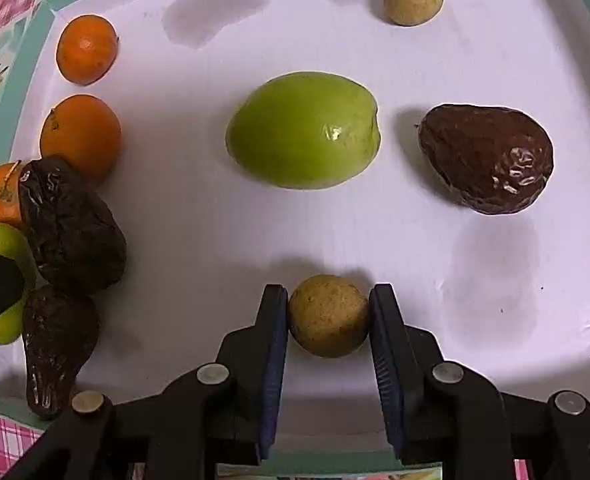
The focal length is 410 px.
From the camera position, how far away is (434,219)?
5.19 inches

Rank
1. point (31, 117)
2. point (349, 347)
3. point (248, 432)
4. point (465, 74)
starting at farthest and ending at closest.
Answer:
point (31, 117) → point (465, 74) → point (349, 347) → point (248, 432)

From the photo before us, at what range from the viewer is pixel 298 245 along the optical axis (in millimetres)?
142

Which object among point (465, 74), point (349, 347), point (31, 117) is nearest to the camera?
point (349, 347)

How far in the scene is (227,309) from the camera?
0.14m

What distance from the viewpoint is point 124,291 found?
155 mm

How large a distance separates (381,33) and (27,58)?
197 mm

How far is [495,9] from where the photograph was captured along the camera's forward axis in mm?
143

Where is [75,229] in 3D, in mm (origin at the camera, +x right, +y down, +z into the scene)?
(-78, -2, 130)

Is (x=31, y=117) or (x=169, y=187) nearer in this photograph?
(x=169, y=187)

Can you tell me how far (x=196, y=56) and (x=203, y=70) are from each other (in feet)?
0.03

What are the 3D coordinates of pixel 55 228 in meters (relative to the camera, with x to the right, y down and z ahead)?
(-0.086, -0.002, 0.129)

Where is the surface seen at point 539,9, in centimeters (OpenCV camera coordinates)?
(10.9, -10.1, 13.8)

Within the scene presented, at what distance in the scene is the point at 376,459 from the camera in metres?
0.10

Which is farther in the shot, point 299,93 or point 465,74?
point 465,74

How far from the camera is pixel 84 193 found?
0.449 ft

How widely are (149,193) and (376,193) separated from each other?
0.299 feet

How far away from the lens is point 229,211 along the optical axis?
0.494 ft

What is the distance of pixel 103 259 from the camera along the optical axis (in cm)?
13.6

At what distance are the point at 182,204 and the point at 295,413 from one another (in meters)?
0.09

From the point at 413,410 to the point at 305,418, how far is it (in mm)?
64

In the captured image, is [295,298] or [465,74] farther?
[465,74]

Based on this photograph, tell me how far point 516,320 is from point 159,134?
15.8 centimetres
